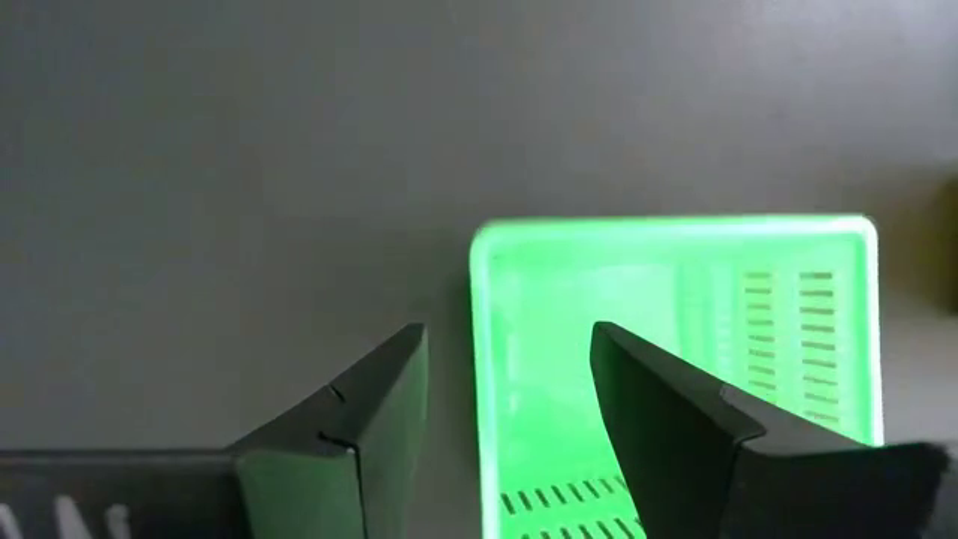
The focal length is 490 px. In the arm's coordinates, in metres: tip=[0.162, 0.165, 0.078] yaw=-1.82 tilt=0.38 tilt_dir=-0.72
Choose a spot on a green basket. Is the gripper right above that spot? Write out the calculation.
Green basket: at (720, 312)
Going straight down, the gripper lands at: (465, 309)
Gap right in the image ≈ 0.120 m
Gap up in the image ≈ -0.004 m
Image right, in the arm's axes = (cos(yaw), sin(yaw)) = (cos(-1.82), sin(-1.82)) = (-0.247, -0.969)
Image up, in the arm's axes = (-sin(yaw), cos(yaw)) = (0.969, -0.247)
Move = gap right * image right + gap up * image up = 0.120 * (-0.247, -0.969) + (-0.004) * (0.969, -0.247) = (-0.034, -0.115) m
Goal = tip + move = (0.162, 0.165) + (-0.034, -0.115) = (0.128, 0.050) m
Length of the move = sqrt((-0.034)^2 + (-0.115)^2) = 0.120 m
Lined up (within 0.02 m)? 0.120 >= 0.02, so no
